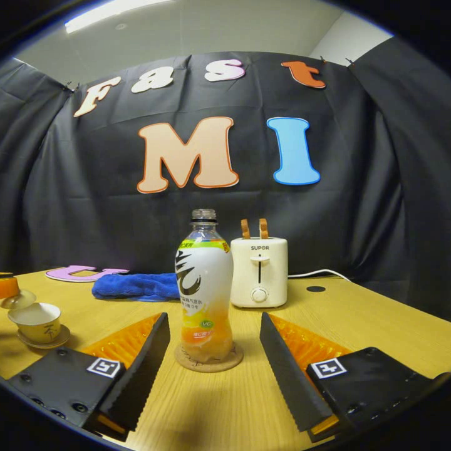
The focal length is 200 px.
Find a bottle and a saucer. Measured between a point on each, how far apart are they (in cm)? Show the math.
Bottle: at (204, 262), depth ≈ 19.7 cm
Saucer: at (65, 334), depth ≈ 19.7 cm
Offset across the image ≈ 25.8 cm
Depth offset = 19.7 - 19.7 = 0.0 cm
Distance = sqrt(offset across the image^2 + depth offset^2) = sqrt(25.8^2 + 0.0^2) = 25.8 cm
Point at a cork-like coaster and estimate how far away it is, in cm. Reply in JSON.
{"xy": [215, 365], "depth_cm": 20.3}
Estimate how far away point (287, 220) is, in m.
0.657
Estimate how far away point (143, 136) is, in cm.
67.6
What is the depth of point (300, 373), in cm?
6.5
